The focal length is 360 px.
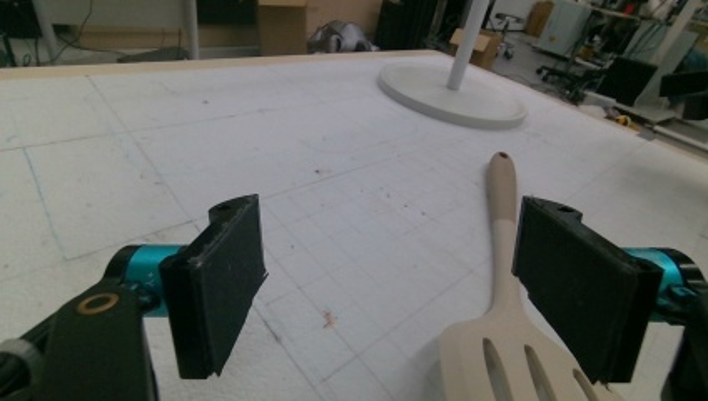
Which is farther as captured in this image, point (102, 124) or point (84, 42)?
point (84, 42)

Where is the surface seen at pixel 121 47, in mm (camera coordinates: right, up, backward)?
(-1416, 929, -2183)

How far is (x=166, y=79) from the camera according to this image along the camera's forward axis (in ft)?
1.28

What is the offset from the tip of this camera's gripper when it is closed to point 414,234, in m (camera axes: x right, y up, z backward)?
(0.032, -0.016, -0.137)

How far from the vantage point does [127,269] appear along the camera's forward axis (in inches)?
2.98

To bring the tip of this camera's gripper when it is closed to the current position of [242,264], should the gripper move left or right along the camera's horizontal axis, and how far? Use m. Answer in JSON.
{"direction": "left", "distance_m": 0.036}

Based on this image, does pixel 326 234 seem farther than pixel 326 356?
Yes

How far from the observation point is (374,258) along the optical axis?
0.737 ft

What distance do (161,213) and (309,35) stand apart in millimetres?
2820

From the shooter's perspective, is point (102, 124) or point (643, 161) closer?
point (102, 124)

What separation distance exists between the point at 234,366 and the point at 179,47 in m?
2.40

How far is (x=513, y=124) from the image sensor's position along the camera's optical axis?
1.473 feet

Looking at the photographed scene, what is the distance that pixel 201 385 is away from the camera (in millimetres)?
148

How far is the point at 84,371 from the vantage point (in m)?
0.05

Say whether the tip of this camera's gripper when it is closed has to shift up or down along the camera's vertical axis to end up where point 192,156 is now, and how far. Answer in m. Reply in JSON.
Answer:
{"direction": "up", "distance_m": 0.042}

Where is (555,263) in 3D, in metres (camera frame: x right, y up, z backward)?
(0.047, -0.015, -0.085)

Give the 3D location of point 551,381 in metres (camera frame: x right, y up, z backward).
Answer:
(0.090, -0.082, -0.163)

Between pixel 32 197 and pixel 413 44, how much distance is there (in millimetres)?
3221

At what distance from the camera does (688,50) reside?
2929 mm

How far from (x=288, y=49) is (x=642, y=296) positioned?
2497 mm

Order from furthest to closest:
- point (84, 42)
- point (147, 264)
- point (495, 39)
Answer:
point (495, 39) → point (84, 42) → point (147, 264)

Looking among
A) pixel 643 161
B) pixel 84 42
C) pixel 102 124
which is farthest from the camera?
pixel 84 42

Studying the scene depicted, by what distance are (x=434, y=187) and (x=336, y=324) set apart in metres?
0.16

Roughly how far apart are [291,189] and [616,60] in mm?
3571

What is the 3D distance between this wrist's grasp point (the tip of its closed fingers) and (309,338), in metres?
0.09

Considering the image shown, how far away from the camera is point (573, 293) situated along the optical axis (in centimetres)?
7.9

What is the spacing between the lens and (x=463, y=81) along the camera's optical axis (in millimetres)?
550
